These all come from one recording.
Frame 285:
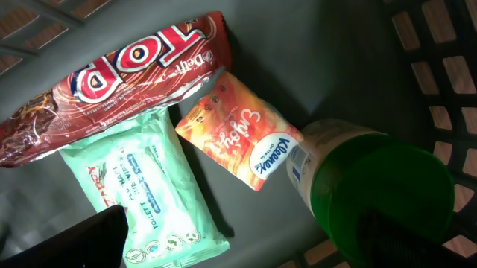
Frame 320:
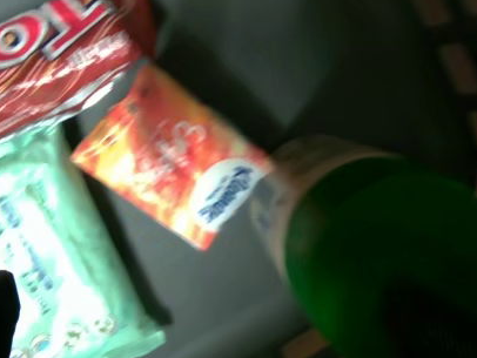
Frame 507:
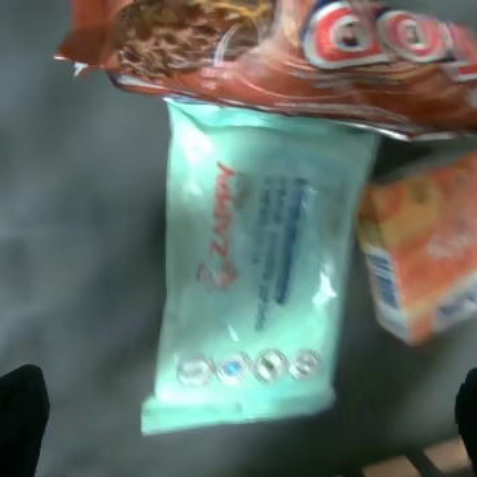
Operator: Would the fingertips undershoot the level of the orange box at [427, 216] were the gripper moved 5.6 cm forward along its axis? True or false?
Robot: true
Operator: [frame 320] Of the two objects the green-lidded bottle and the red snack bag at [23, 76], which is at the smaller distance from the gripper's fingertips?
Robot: green-lidded bottle
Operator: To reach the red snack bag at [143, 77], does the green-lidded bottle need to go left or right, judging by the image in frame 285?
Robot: left
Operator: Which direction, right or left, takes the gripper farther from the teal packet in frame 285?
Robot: right
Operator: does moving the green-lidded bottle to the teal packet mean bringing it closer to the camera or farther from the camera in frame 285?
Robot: farther
